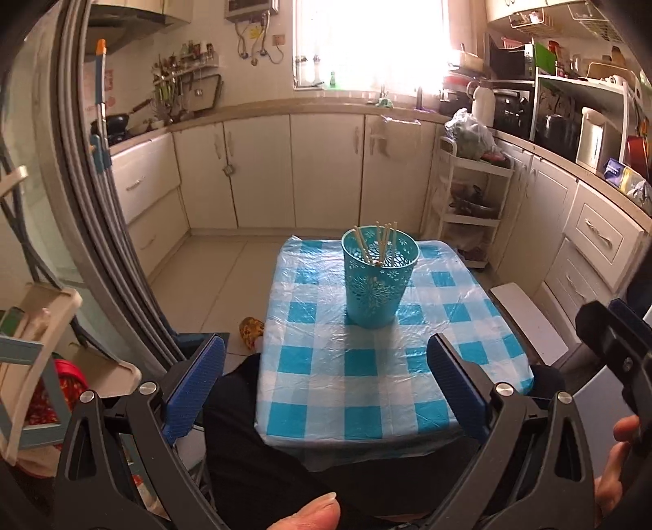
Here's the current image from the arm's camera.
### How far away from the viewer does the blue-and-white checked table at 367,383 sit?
Approximately 36.8 centimetres

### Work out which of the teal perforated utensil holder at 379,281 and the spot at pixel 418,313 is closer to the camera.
The teal perforated utensil holder at 379,281

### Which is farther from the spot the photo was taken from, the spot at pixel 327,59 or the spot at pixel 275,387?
The spot at pixel 327,59

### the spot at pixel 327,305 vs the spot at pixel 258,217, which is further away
The spot at pixel 258,217

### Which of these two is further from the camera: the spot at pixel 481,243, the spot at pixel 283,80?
The spot at pixel 283,80

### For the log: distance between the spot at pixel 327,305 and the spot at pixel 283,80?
Approximately 162.0 centimetres

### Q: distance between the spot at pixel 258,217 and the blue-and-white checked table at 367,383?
Approximately 126.1 centimetres

